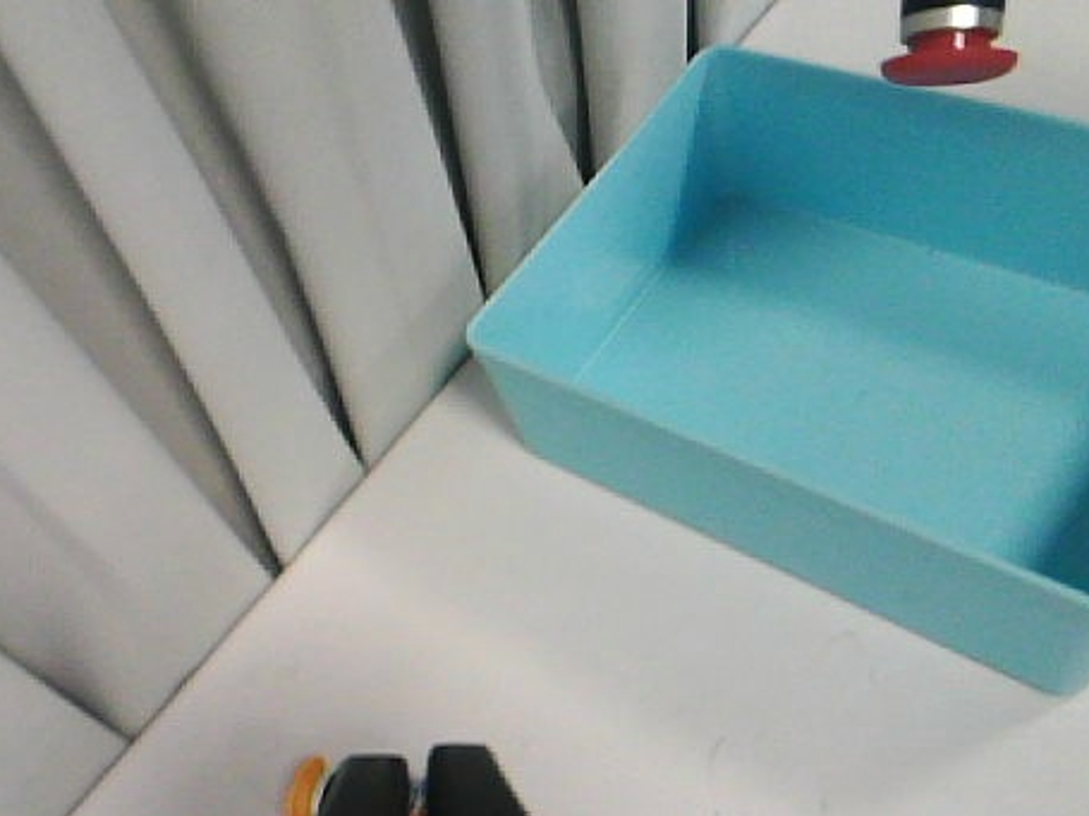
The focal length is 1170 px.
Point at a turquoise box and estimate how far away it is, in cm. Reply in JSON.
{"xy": [870, 329], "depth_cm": 64.2}
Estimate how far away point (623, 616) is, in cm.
59.5
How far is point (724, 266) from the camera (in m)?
0.692
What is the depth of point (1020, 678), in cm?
51.8
